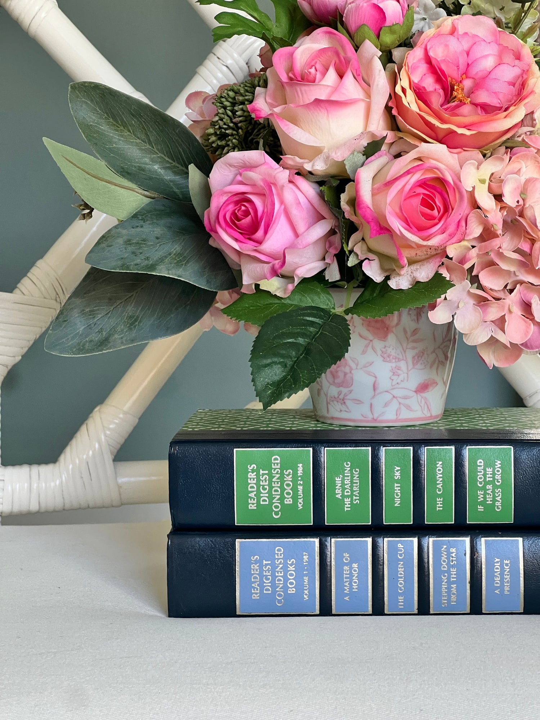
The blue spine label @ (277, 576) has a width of 4.0cm.
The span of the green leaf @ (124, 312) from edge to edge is 3.7cm.
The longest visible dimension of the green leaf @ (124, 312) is 8.6cm.
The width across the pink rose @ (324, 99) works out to 6.5cm.
